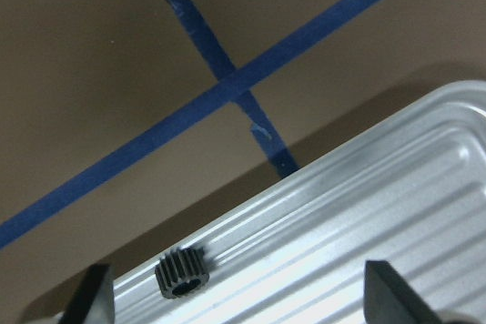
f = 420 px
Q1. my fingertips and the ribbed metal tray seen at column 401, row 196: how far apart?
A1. 3 in

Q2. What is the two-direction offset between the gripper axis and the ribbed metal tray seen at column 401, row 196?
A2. right 3 in, up 1 in

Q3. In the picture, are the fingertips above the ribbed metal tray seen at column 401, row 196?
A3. no

